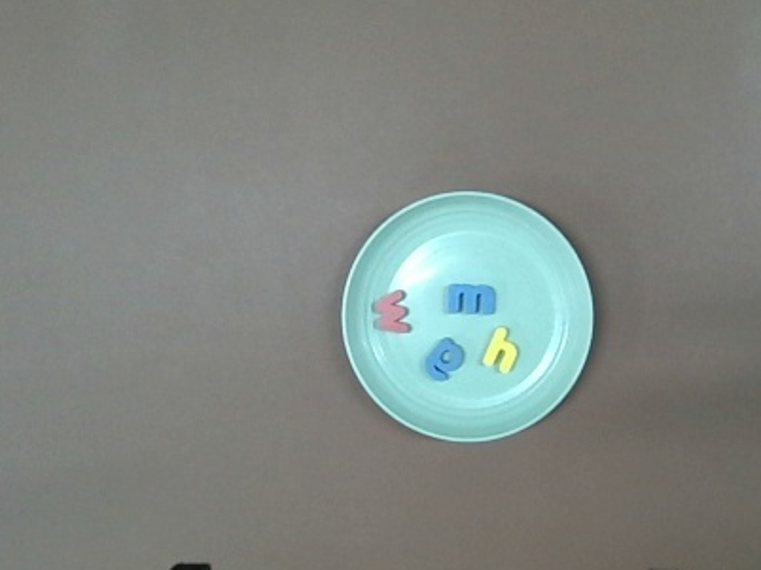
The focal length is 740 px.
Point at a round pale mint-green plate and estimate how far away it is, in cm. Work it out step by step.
Pixel: (481, 266)
Endpoints: (343, 316), (591, 316)
Span in the image = 591 - 343 = 248 px
True span ≈ 19.9 cm
Depth = focal length × true span / span in the image = 740 × 19.9 / 248 = 59.4 cm
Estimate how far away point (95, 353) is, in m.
0.624
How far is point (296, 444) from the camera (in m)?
0.626
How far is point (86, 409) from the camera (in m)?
0.630
